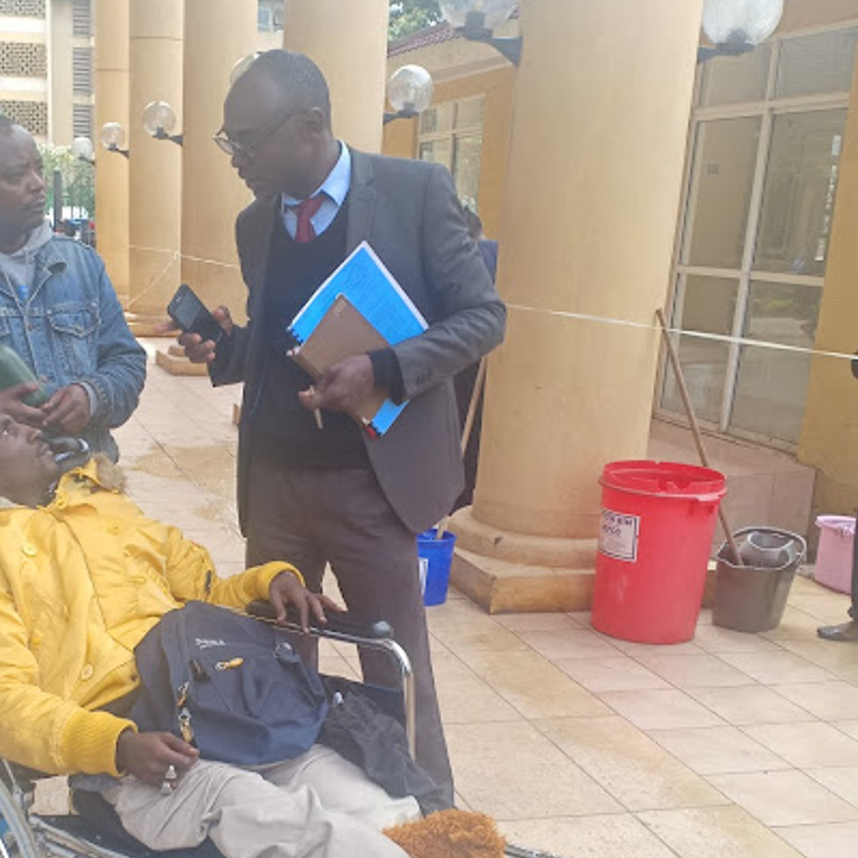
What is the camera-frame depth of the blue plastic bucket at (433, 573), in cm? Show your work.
Edges: (436, 529), (436, 607)
Physical size across the view ≈ 30.9 cm
Size in pixels = 607 - 529 = 78 px
Focal length ≈ 1220 px
Depth = focal length × physical size / size in pixels = 1220 × 30.9 / 78 = 483.3 cm
